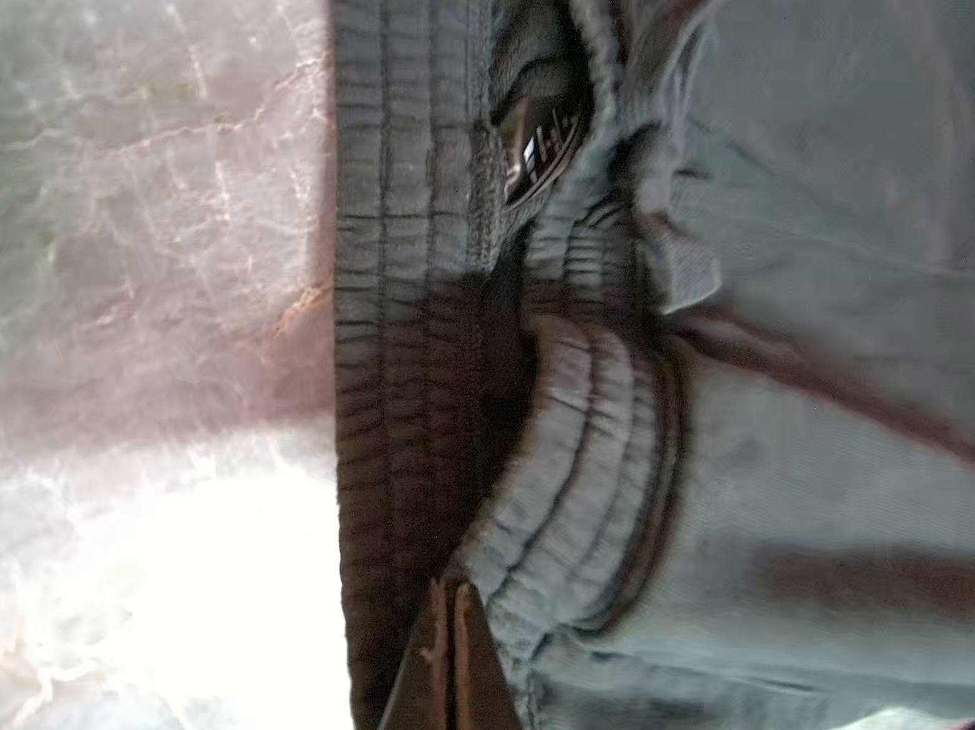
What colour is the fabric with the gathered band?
The fabric is a greyish colour.
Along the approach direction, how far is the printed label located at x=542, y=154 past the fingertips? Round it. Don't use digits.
Three inches
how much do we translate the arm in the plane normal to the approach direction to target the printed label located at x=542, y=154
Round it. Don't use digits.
One inch right, then three inches up
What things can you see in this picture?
Grey garment, elastic waistband, label, gripper jaws, pale surface
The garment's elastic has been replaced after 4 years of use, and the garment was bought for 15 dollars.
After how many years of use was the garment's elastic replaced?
The elastic was replaced after 4 years of use.
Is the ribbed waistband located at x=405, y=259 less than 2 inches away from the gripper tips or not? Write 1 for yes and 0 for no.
0
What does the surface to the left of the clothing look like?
It is a pale, shiny surface with crease-like lines, and part of it is very brightly lit.
